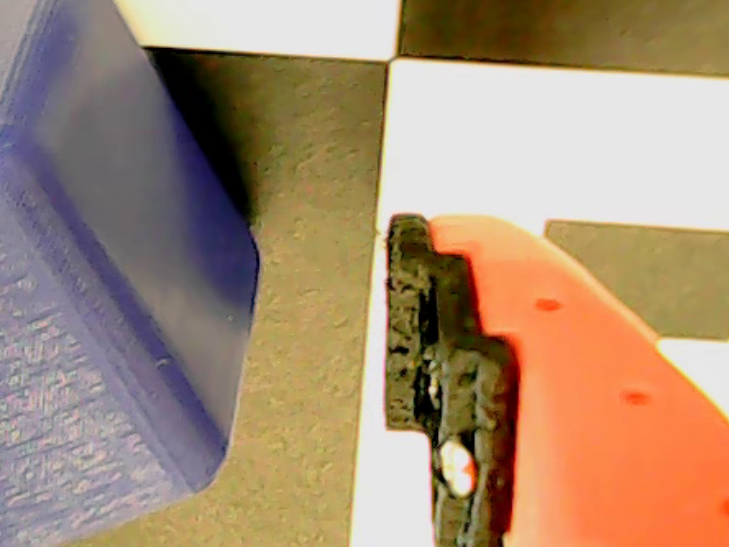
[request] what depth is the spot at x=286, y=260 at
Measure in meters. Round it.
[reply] 0.11 m
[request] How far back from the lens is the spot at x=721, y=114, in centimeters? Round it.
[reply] 10 cm
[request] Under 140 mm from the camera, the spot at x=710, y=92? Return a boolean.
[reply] true
